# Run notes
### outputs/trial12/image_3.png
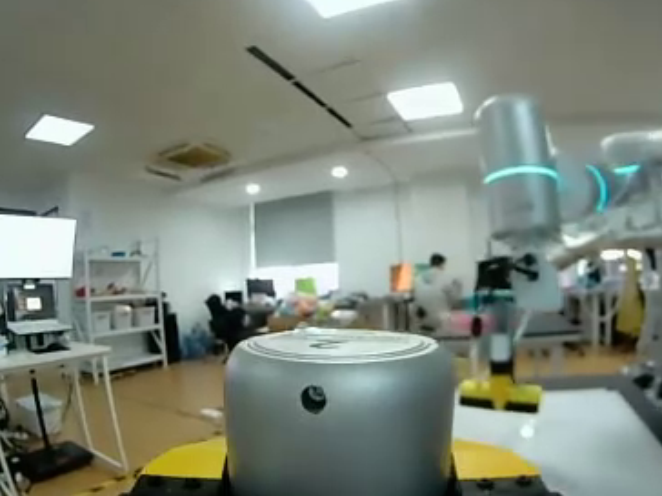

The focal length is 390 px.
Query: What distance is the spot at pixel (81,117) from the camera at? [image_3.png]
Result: around 288 cm
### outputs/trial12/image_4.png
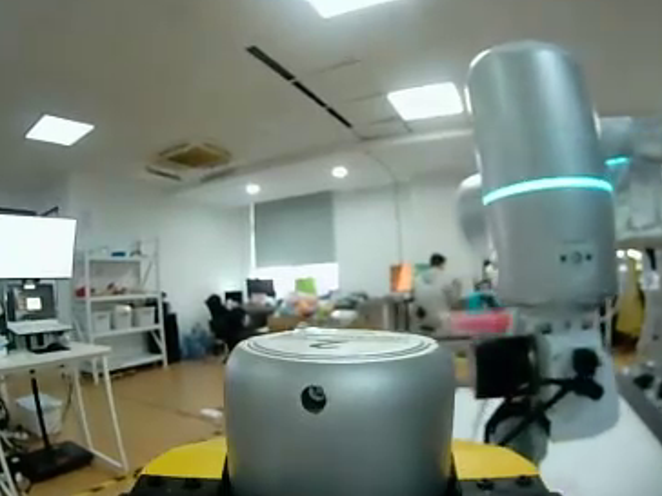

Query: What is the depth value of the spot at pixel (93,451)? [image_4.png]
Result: around 180 cm
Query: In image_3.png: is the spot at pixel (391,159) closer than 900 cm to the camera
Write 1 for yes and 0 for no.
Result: 1
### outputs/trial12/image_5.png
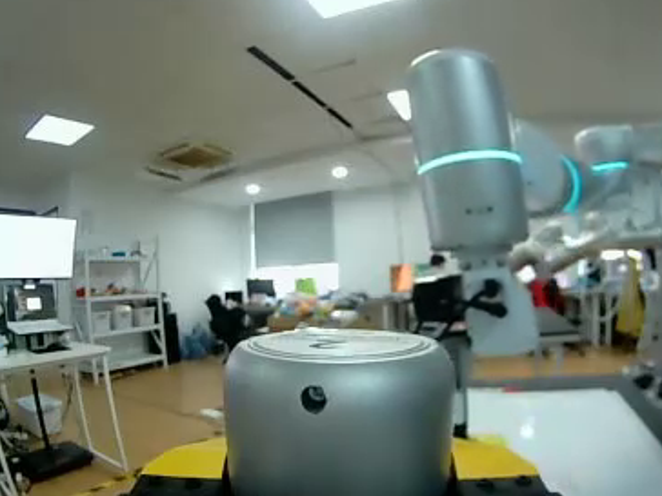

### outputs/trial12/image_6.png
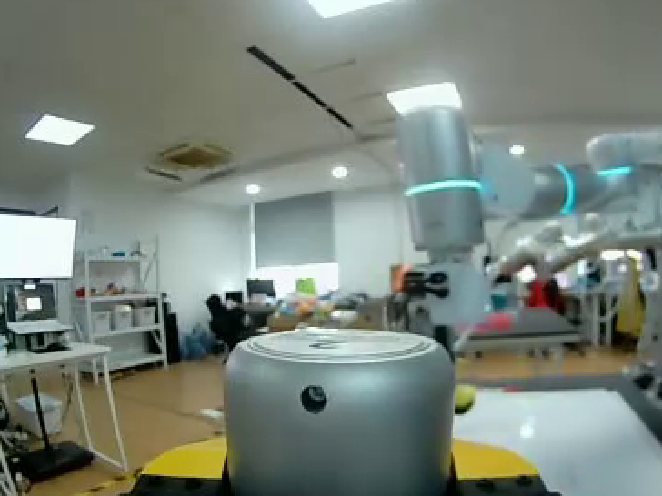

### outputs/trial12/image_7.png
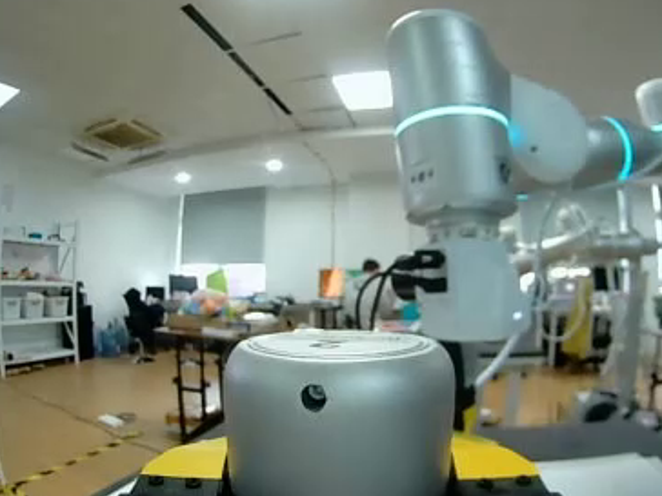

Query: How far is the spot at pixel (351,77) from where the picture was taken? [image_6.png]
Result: around 291 cm
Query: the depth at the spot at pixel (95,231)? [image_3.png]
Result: around 438 cm
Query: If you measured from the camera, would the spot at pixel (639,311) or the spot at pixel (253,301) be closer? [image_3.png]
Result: the spot at pixel (639,311)
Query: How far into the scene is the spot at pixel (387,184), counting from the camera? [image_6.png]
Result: around 556 cm
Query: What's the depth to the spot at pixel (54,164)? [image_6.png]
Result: around 377 cm
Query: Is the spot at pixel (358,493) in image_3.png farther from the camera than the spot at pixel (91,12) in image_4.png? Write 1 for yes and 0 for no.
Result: 0
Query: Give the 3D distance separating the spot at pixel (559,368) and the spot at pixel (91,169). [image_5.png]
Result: around 517 cm
